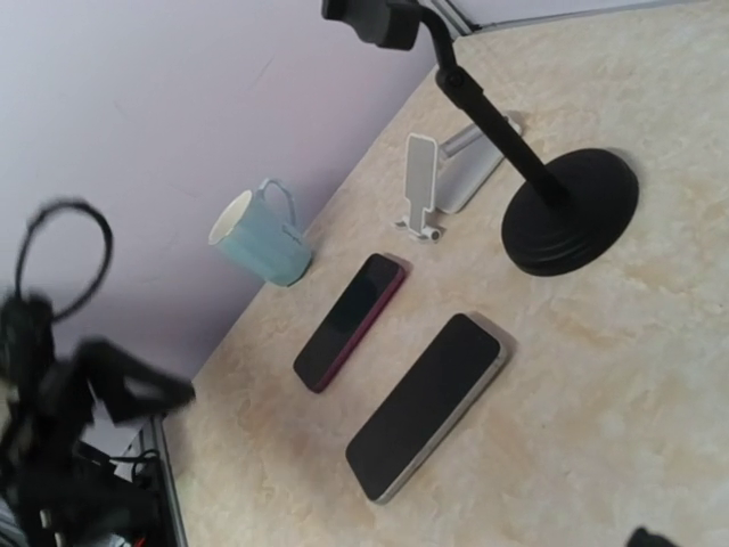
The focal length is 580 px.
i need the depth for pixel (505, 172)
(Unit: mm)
~525 mm
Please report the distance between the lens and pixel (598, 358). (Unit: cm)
~33.5 cm
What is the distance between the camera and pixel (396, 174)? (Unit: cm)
~69.3 cm
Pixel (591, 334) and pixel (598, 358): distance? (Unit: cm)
~2.0 cm
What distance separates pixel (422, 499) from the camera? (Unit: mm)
~372 mm
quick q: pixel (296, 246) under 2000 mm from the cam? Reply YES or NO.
YES
